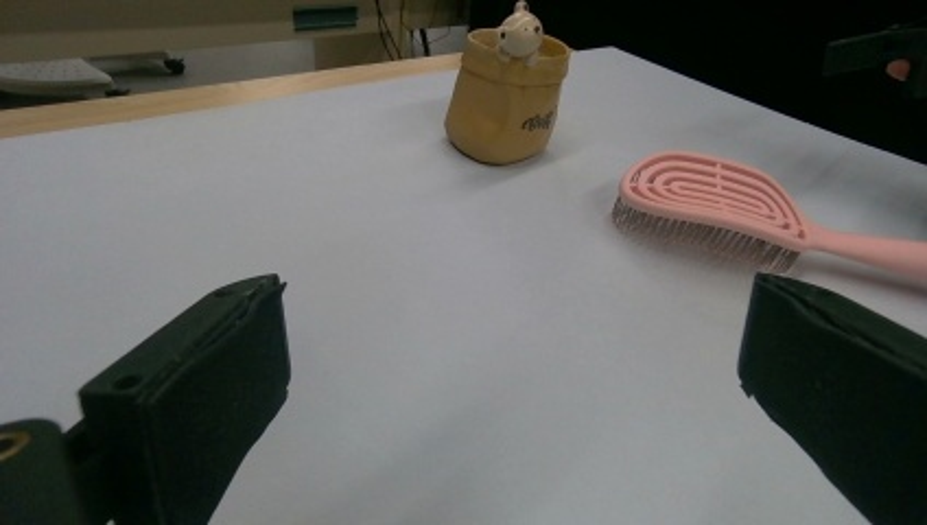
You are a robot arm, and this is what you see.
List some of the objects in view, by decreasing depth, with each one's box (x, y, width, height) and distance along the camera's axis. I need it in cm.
- yellow fabric pouch: [444, 28, 127, 136], 32.3 cm
- small plush toy: [498, 0, 46, 66], 28.7 cm
- pink hair brush: [612, 151, 315, 131], 28.7 cm

